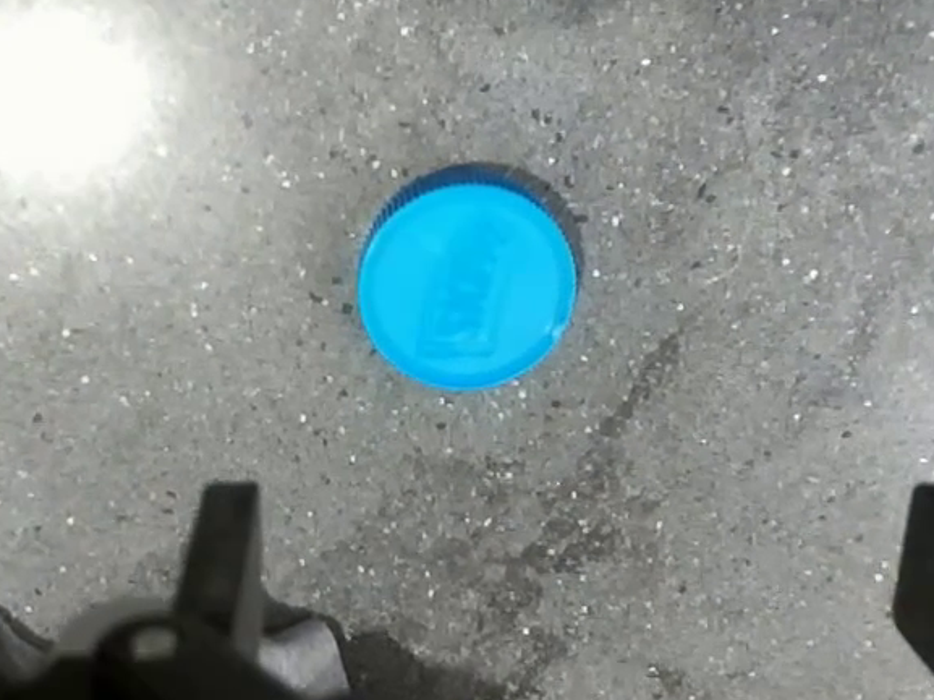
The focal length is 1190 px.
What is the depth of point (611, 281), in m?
0.406
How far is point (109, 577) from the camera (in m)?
0.454
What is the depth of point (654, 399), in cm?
42.5
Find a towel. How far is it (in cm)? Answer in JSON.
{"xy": [305, 657], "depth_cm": 45.4}
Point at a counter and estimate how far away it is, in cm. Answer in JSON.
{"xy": [815, 229], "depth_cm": 40.0}
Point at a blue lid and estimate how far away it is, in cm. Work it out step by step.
Position in the image: (467, 285)
Edge pixels: (356, 277), (578, 277)
Apparent size = 578 - 356 = 222 px
True size ≈ 7.3 cm
Distance from the camera = focal length · true size / apparent size = 1190 · 7.3 / 222 = 39.1 cm
